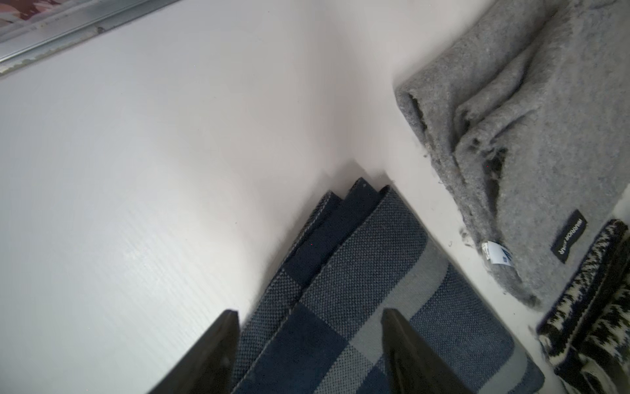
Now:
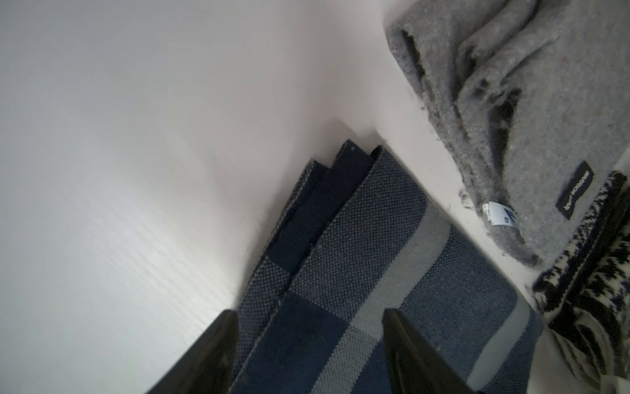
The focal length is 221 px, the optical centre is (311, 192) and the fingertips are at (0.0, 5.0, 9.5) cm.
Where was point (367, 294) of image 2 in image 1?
[367, 317]
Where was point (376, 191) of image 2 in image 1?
[382, 223]
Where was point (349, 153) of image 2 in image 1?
[361, 189]
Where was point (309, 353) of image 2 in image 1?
[310, 365]
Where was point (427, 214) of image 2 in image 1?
[426, 250]
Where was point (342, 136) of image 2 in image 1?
[356, 174]
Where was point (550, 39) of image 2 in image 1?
[532, 109]
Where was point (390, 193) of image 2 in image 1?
[394, 227]
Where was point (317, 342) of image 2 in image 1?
[318, 355]
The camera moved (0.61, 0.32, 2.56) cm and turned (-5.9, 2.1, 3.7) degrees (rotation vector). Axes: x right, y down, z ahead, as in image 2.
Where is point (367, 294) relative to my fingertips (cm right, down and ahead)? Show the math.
Match in image 1: (367, 317)
Lens distortion: small
With the camera's turn undone = (367, 317) rotated by (5.9, -2.1, -3.7) degrees = (363, 284)
Parallax in y = 284 - 294 = -10 px
Pixels from centre = 284 - 192 = 92 px
Depth = (focal length * move down - pixels from centre * move ahead) / parallax = (221 * 0.32 - 92 * 2.56) / (-10) = (70.72 - 235.52) / (-10) = -164.8 / (-10) = 16.5 cm
Right of the camera: about 4.1 cm
Down from the camera: about 7.2 cm
From the fingertips = (right, down, depth) - fingertips = (4.1, 7.2, 16.5) - (0.0, 5.0, 9.5) = (4.1, 2.2, 7.0) cm
Between the fingers? no
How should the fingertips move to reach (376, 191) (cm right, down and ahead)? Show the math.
Match in image 1: (382, 223)
Lens distortion: small
With the camera's turn undone = (382, 223) rotated by (5.9, -2.1, -3.7) degrees = (374, 196)
Parallax in y = 196 - 191 = 5 px, too small to triangulate
Estimated depth: about 15.1 cm
Right of the camera = (x - centre x) * depth / focal length = (376 - 311) * 15.1 / 221 = 4.4 cm
Down from the camera = (y - centre y) * depth / focal length = (191 - 192) * 15.1 / 221 = -0.1 cm
From the fingertips = (right, down, depth) - fingertips = (4.4, -0.1, 15.1) - (0.0, 5.0, 9.5) = (4.4, -5.1, 5.6) cm
Between the fingers? no
